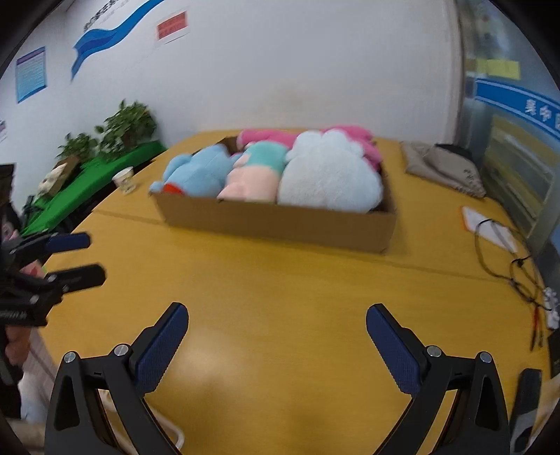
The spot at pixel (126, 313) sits 265 mm from the camera.
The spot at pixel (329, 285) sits 291 mm from the camera.
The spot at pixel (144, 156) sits 1101 mm from the camera.
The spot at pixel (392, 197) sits 299 mm from the camera.
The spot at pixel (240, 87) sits 845 mm from the camera.
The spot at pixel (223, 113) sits 970 mm from the camera.
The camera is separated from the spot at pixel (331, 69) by 682 mm.
